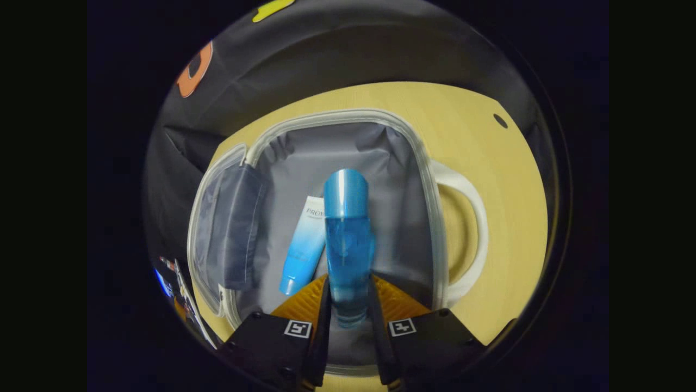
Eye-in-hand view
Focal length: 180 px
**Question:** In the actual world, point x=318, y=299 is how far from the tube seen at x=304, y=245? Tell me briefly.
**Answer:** About 9.3 cm, straight-line.

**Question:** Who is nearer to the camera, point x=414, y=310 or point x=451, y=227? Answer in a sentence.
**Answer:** That's point x=414, y=310.

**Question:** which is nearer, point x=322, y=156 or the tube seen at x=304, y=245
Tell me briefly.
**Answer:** The tube seen at x=304, y=245, I think.

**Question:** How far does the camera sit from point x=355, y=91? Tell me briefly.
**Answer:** 37.0 cm.

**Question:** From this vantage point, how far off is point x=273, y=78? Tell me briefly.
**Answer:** Somewhere near 31.5 cm.

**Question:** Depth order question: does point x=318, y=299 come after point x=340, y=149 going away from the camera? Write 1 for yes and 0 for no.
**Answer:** 0

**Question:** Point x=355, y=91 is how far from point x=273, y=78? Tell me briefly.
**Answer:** Looks like 23.8 cm.

